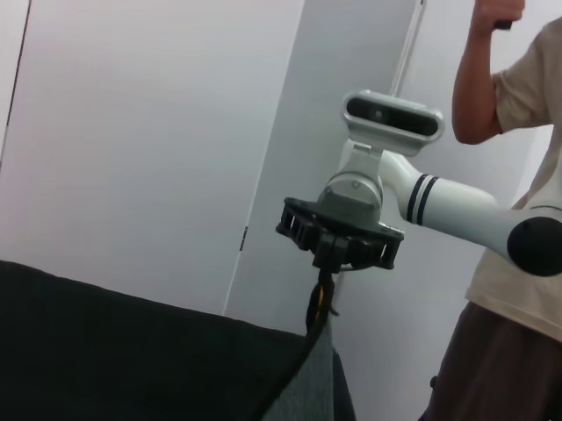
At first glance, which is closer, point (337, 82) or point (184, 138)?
point (184, 138)

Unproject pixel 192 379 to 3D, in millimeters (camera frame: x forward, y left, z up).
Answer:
(663, 102, -205)

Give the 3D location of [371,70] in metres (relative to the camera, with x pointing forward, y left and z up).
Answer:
(1.230, -0.221, 0.327)

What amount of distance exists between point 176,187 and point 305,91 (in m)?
0.465

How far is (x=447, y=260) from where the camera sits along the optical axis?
1386mm

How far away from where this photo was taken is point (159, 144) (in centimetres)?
84.0

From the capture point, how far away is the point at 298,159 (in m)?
1.170

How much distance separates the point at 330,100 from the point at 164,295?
1.929 feet

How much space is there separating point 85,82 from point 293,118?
0.476 metres

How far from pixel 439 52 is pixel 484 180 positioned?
1.222ft

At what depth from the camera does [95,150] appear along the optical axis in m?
0.831

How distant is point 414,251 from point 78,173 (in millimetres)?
818

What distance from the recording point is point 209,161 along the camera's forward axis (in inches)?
33.62

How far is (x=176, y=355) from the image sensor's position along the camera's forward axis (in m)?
0.704

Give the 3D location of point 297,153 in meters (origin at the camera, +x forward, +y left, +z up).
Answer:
(1.169, -0.048, 0.132)

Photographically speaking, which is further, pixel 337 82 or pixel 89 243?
pixel 337 82

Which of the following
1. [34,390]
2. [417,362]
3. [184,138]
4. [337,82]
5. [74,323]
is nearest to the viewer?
[34,390]

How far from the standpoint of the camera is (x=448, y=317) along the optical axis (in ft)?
4.582

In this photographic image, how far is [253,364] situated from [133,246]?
0.277m

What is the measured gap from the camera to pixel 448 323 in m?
1.398

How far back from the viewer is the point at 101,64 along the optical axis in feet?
2.673

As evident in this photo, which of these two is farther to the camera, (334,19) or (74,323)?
(334,19)

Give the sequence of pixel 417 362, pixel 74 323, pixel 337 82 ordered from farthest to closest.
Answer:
pixel 417 362 → pixel 337 82 → pixel 74 323
